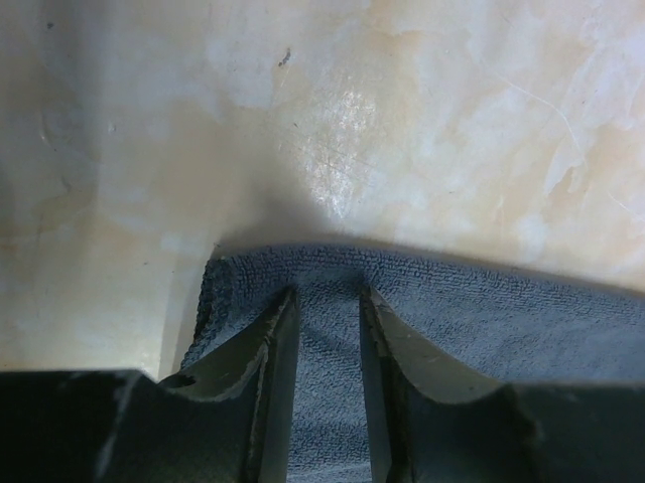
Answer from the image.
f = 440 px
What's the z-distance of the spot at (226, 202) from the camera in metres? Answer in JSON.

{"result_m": 0.128}

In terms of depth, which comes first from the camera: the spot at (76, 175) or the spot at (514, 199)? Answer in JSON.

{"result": "spot at (76, 175)"}

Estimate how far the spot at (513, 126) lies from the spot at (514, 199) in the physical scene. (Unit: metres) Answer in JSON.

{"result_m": 0.029}

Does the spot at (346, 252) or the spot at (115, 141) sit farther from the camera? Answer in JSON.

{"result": "spot at (346, 252)"}

